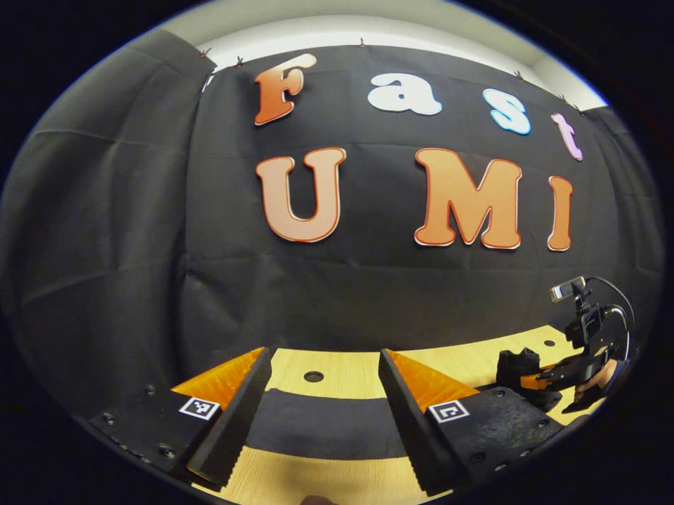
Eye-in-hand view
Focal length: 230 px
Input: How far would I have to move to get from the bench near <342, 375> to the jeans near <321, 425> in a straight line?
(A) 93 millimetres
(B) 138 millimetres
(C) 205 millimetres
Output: (C) 205 millimetres
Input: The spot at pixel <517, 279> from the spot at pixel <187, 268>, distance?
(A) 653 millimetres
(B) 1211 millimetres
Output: (B) 1211 millimetres
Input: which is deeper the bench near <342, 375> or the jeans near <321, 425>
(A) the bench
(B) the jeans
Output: (A) the bench
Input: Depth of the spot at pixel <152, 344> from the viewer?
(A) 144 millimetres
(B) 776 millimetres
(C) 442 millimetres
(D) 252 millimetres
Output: (C) 442 millimetres
